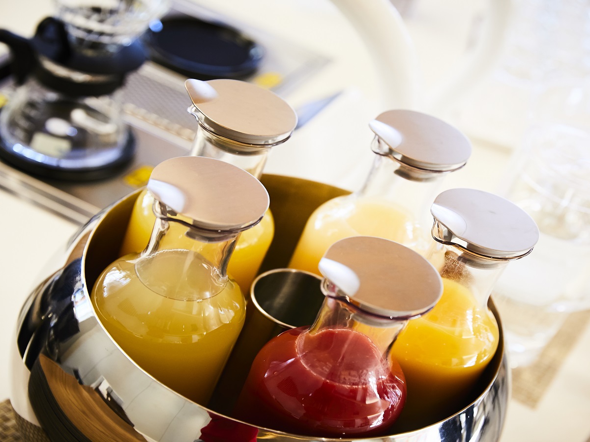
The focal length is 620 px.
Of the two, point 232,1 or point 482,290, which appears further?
point 232,1

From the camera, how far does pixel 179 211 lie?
0.24 meters

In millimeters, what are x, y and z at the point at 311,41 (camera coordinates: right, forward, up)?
(31, 1153, 334)

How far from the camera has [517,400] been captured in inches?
23.5

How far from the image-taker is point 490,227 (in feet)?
0.92

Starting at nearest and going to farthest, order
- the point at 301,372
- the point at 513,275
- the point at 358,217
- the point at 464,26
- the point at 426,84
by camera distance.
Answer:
the point at 301,372 < the point at 358,217 < the point at 513,275 < the point at 426,84 < the point at 464,26

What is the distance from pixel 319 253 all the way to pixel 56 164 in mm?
443

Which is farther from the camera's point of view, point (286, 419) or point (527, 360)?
point (527, 360)

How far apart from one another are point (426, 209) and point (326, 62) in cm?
71

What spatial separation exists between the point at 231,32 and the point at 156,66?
7.3 inches

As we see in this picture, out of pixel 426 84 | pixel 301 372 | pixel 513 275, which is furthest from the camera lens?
pixel 426 84

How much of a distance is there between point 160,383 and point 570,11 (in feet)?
4.15

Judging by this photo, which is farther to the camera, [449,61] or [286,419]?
[449,61]

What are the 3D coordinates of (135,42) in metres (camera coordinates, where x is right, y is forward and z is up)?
(-0.17, 0.69, 0.20)

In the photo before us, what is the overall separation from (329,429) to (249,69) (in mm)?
811

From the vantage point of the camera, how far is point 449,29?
135 centimetres

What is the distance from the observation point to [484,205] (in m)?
0.30

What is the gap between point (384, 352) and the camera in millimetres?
267

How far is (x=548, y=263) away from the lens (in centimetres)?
65

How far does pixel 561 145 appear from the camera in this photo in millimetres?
723

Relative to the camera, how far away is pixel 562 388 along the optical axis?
0.63m

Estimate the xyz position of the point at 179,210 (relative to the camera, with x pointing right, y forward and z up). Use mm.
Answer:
(-44, 239, 4)

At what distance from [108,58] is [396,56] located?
32cm
